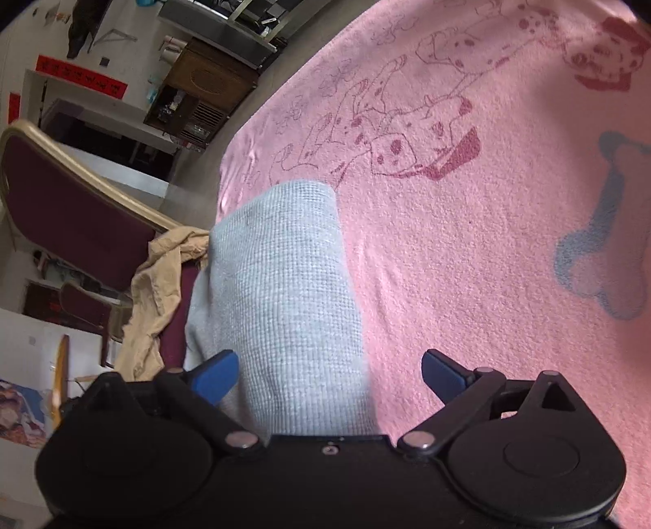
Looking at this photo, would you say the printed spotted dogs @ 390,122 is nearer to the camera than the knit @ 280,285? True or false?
false
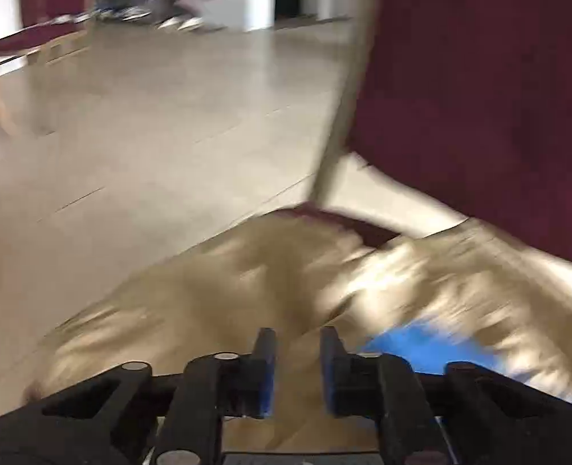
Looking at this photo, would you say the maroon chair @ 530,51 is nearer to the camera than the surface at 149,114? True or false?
true
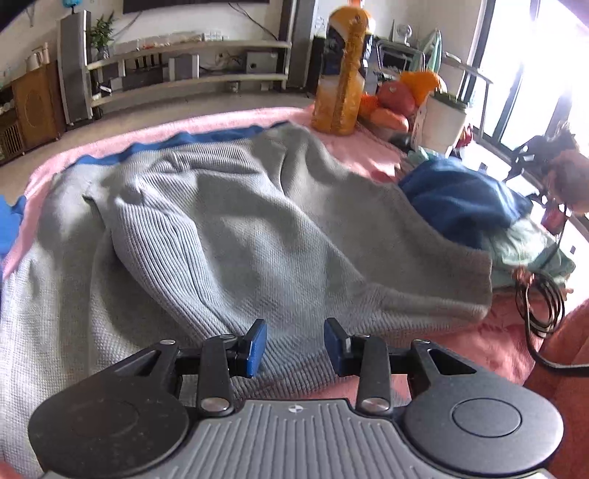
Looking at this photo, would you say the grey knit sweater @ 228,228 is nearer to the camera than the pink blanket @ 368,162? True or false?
true
